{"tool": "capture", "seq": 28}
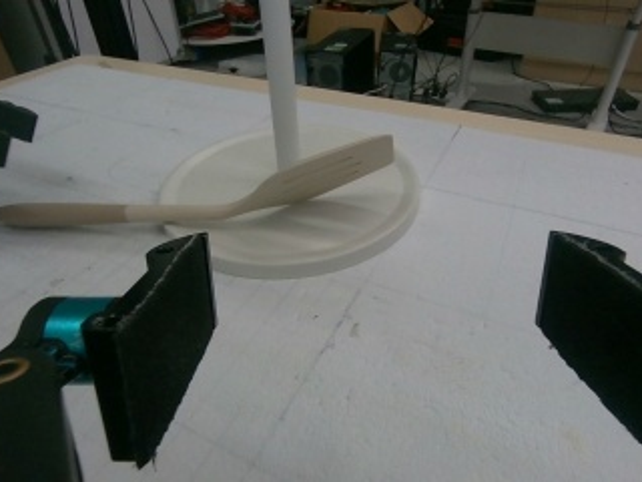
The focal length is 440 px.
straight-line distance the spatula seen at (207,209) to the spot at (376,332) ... 0.152 meters
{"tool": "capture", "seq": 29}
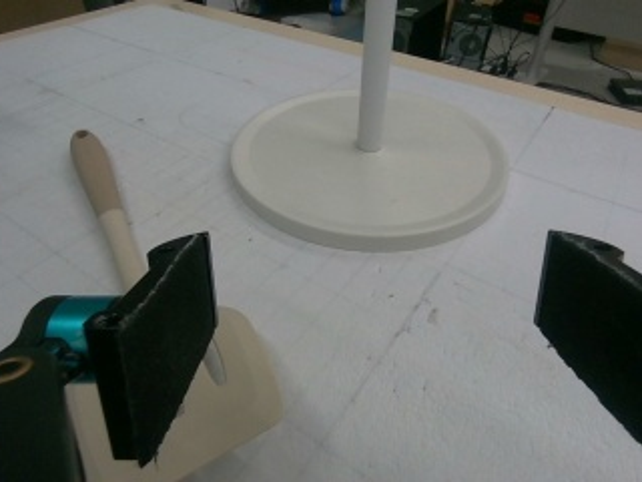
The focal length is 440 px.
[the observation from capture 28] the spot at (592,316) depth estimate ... 0.082 meters
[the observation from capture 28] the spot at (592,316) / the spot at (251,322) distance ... 0.199 meters
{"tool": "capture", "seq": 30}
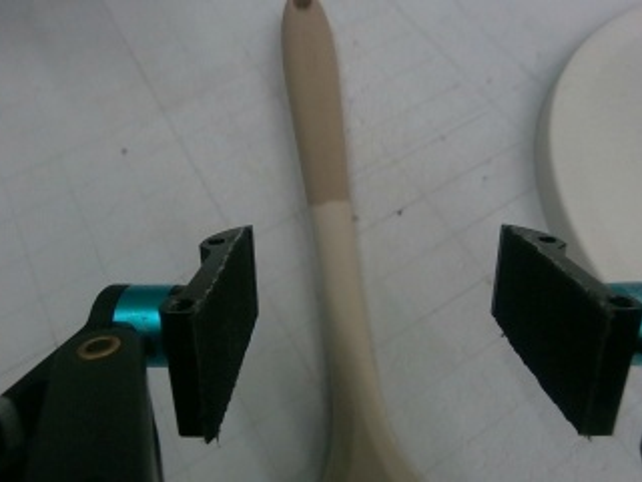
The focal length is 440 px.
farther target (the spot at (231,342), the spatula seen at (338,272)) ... the spatula seen at (338,272)
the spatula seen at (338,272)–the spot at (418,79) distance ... 0.100 meters
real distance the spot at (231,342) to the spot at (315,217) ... 0.089 meters
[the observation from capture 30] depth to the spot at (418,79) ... 0.196 meters
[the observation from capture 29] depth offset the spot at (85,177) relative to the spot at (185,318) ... 0.217 meters
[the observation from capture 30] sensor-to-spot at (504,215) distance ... 0.166 meters
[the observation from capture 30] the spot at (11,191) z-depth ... 0.181 meters
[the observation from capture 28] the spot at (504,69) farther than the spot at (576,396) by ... 2.340 meters
